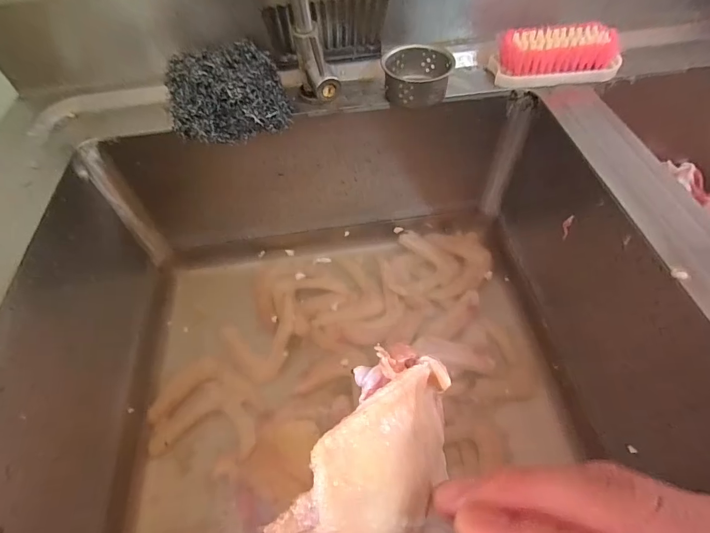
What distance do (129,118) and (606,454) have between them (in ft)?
2.008

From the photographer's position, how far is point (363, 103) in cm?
42.9

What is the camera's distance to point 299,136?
0.448 m

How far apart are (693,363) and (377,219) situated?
38.8 cm

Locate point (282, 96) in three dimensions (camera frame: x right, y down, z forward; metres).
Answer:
(-0.077, -0.180, 0.414)

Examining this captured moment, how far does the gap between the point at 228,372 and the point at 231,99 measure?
319 mm

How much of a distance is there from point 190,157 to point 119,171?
0.080m

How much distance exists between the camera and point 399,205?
1.839ft

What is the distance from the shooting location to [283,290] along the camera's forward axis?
54.8 centimetres

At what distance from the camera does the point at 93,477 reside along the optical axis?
365 millimetres

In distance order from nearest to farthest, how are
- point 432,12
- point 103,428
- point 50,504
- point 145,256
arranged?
point 50,504, point 103,428, point 432,12, point 145,256

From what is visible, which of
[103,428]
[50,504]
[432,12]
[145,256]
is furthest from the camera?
[145,256]

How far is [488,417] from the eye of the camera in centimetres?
44.0

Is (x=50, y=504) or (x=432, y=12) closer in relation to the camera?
(x=50, y=504)

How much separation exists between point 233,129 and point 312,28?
12.5cm

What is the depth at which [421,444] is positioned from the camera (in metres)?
0.150

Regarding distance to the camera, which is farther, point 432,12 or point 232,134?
point 432,12

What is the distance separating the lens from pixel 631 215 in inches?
12.53

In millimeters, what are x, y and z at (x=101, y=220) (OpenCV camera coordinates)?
(-282, -51, 435)

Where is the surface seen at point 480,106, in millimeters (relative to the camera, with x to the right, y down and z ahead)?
(148, -188, 460)

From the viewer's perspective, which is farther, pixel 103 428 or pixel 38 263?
pixel 103 428

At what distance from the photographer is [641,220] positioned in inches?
12.37

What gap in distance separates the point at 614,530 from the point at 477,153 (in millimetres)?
475
